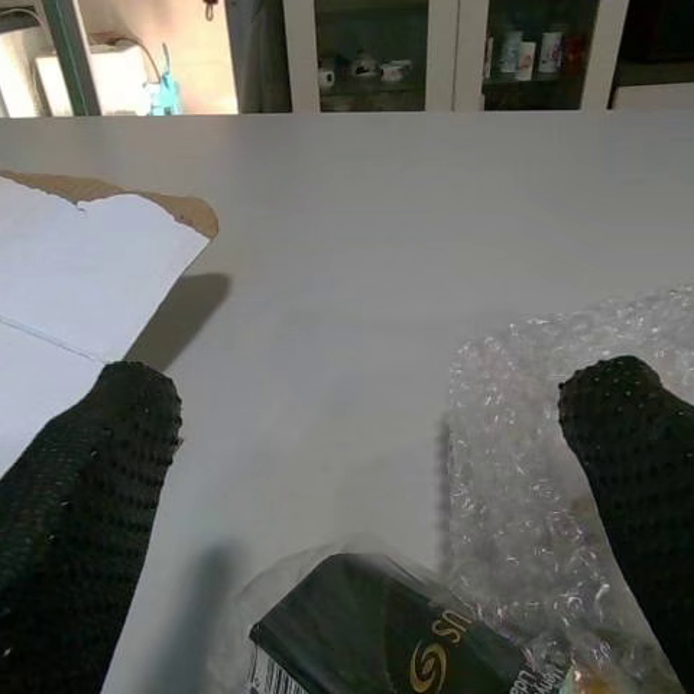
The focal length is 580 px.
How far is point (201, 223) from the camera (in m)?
0.244
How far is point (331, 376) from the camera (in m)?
0.208
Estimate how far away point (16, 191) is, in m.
0.248
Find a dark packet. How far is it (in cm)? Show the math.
Pixel: (378, 652)
Edges: (255, 623), (486, 623)
Span in pixels = 486 − 255 = 231 px
Actual span ≈ 3.9 cm
Depth = focal length × actual span / span in pixels = 580 × 3.9 / 231 = 9.8 cm
